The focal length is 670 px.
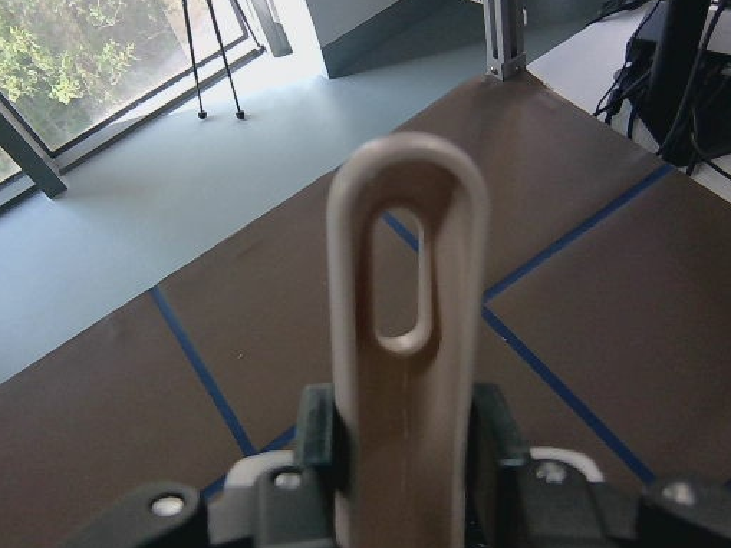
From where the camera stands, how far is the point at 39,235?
7.097 feet

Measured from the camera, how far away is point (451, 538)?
0.157 meters

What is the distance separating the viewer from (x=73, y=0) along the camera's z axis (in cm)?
199.0

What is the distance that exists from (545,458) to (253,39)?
96.14 inches

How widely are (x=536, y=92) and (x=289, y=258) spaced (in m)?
0.321

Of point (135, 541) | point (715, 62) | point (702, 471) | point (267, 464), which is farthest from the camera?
point (715, 62)

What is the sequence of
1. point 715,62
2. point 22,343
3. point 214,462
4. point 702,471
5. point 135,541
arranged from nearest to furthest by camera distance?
1. point 135,541
2. point 702,471
3. point 214,462
4. point 715,62
5. point 22,343

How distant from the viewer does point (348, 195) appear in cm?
12.8

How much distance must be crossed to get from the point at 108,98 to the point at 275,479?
242.1cm

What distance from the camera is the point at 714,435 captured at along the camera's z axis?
1.631 ft

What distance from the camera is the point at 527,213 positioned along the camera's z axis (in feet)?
2.101

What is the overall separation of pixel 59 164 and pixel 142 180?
0.351 m

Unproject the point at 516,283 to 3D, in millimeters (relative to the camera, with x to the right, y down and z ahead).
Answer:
(135, 8, 604)

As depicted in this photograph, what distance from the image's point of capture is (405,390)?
0.511ft

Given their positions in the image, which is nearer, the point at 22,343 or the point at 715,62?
the point at 715,62

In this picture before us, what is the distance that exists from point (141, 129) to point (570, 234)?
203.2 cm

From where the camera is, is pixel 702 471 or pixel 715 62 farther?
pixel 715 62

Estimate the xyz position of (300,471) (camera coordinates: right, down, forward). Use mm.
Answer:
(-11, 33, 114)

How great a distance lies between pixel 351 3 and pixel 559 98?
4.973ft

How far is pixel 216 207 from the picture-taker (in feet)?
6.675

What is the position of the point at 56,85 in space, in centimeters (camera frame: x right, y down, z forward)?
(-100.7, -61.6, 215.6)

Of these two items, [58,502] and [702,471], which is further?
[58,502]

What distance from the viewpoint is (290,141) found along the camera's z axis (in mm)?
2115
